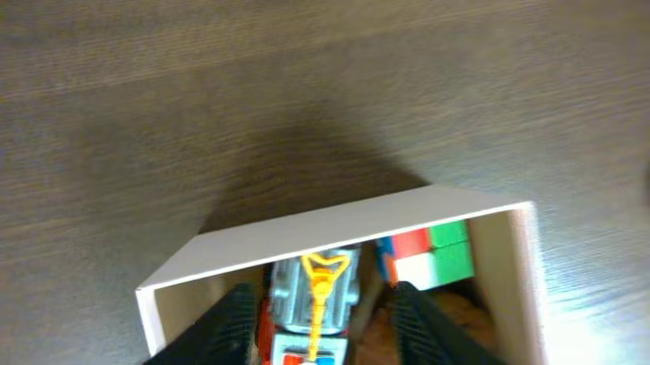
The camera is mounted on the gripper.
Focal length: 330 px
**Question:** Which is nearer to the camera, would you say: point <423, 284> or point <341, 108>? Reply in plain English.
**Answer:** The nearer one is point <423, 284>.

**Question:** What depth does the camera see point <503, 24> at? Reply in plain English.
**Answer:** Its depth is about 26.2cm.

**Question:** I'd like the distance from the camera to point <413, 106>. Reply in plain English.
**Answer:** It's about 25.7cm away.

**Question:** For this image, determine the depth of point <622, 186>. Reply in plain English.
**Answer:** Roughly 28.5cm.

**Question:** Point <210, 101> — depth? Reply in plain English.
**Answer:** Estimated at 23.7cm.

